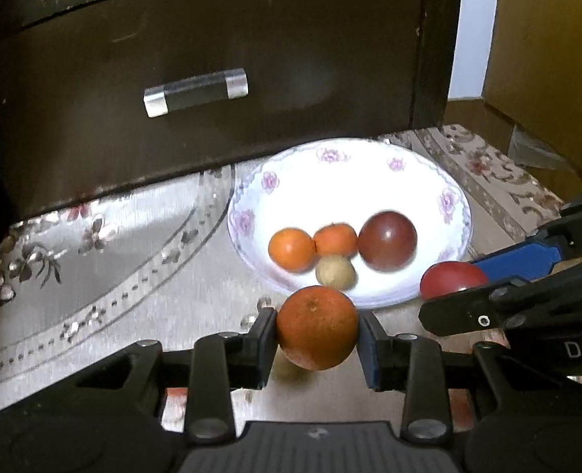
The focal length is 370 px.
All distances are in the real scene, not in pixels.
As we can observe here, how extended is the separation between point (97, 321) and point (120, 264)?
0.055m

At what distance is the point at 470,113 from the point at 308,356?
3.096ft

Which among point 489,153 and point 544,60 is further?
point 544,60

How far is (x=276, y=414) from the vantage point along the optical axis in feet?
0.636

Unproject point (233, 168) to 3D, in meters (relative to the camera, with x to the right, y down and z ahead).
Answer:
(-0.055, -0.065, 0.352)

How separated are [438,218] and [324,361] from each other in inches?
7.15

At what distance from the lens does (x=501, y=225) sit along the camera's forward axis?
0.282 metres

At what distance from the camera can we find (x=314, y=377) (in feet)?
0.690

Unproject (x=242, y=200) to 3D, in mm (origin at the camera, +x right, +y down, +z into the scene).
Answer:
(-38, -28, 286)

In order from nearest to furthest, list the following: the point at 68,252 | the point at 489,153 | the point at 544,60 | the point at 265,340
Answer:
the point at 265,340
the point at 68,252
the point at 489,153
the point at 544,60

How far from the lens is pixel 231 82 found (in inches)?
11.34

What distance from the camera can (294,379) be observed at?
210mm

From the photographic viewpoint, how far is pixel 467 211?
9.84 inches

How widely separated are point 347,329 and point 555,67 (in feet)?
2.646

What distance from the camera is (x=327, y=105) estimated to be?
1.135 ft

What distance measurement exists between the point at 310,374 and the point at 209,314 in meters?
0.082

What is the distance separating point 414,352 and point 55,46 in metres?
0.326

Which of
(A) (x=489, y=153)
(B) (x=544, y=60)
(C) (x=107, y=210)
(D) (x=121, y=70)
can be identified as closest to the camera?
(D) (x=121, y=70)

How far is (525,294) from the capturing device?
0.345 ft

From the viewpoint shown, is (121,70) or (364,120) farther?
(364,120)

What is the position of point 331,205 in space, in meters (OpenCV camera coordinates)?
(0.034, -0.026, 0.308)

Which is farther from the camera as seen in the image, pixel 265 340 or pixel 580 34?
pixel 580 34

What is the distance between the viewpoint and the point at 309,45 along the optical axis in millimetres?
300
